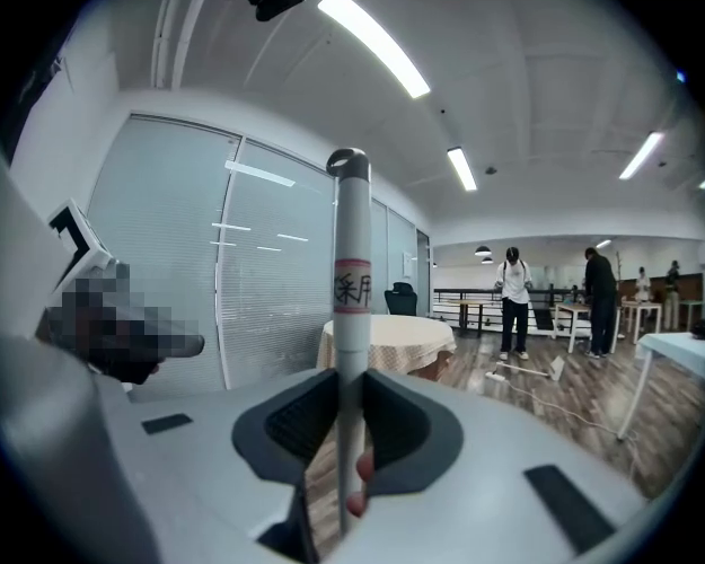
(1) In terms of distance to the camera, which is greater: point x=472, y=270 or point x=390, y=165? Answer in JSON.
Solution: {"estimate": "point x=472, y=270"}
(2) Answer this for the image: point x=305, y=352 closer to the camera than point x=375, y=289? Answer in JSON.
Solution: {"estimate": true}
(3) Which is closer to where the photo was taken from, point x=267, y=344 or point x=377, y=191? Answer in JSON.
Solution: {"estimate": "point x=267, y=344"}
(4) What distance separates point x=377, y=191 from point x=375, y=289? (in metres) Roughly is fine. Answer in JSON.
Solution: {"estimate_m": 1.5}
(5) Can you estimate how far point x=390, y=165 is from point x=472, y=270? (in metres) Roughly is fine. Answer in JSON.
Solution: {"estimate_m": 4.0}
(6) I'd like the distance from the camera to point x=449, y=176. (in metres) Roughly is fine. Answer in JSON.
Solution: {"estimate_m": 3.0}
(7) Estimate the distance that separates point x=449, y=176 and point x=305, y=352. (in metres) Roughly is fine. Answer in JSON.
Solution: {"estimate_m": 4.1}
